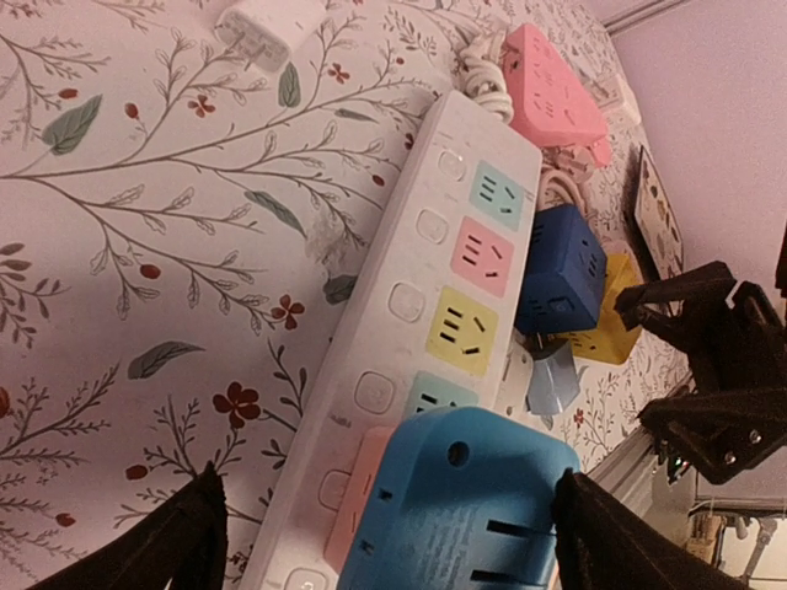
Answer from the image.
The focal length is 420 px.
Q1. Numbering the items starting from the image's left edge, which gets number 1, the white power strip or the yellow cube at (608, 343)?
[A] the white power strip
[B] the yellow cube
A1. [A]

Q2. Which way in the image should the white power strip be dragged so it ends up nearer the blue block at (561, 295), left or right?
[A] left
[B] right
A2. [B]

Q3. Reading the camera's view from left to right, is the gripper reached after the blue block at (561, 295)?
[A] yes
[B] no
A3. [B]

